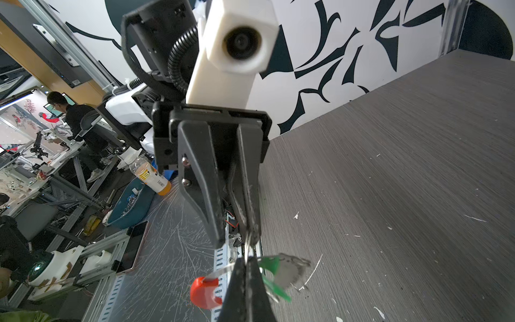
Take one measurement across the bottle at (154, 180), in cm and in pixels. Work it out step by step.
Physical size: about 17.7 cm
Edge pixels: (133, 160), (167, 193)
Size in the image = sqrt((167 - 133)^2 + (193 - 160)^2) = 47 px
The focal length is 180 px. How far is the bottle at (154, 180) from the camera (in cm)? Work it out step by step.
Distance from the camera = focal length * physical size / size in the image = 180 * 17.7 / 47 = 67.8 cm
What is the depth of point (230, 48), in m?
0.103
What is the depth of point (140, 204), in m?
0.704
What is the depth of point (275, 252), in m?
0.408
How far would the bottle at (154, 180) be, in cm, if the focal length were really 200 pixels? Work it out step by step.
Distance from the camera = focal length * physical size / size in the image = 200 * 17.7 / 47 = 75.3 cm
